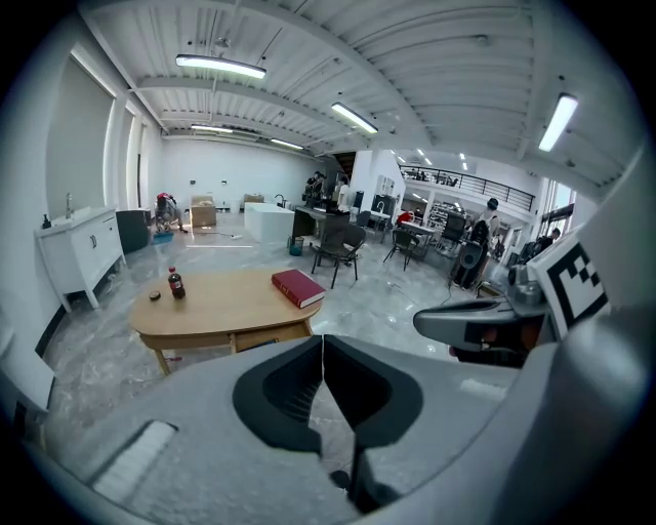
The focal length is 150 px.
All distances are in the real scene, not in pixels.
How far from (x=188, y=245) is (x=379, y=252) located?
149.10 inches

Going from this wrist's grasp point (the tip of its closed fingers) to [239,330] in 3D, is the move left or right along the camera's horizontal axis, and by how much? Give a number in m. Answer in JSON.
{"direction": "left", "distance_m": 0.355}

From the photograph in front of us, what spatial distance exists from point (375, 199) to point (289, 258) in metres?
3.440

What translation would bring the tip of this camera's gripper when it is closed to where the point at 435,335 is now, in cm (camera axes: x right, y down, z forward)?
(10.1, 2.1, 1.5)

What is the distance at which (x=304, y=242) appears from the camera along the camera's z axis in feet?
10.215

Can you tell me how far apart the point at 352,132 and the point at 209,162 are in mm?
4572

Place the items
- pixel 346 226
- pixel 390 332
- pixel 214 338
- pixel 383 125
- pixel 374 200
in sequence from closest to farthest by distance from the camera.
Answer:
pixel 214 338 → pixel 390 332 → pixel 346 226 → pixel 383 125 → pixel 374 200

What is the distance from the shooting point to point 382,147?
3.600m

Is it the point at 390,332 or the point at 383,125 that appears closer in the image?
the point at 390,332

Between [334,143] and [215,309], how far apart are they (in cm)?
601.6

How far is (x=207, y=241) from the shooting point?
7.769 ft

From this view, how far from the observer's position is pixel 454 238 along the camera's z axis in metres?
3.136

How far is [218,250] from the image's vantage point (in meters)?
2.138

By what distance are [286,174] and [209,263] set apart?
4959mm

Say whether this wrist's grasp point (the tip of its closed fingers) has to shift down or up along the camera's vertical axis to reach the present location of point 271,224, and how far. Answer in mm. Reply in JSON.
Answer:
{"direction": "up", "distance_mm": 713}

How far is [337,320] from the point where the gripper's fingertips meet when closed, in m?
1.321

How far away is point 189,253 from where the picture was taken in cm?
186.9

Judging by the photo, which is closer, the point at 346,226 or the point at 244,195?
the point at 346,226

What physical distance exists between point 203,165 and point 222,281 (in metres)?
5.627

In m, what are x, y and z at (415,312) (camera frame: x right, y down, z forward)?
(1.049, 0.598, 1.593)

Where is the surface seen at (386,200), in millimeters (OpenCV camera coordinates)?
(1803, -1748, 4159)

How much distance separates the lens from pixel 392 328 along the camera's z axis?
1.324 m

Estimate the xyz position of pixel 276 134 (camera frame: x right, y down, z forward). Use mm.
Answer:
(-1514, -3936, 3946)

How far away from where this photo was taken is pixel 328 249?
1839 millimetres

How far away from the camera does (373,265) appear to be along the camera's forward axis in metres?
2.669

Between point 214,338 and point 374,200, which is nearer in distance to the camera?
point 214,338

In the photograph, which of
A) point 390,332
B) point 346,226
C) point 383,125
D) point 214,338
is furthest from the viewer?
point 383,125
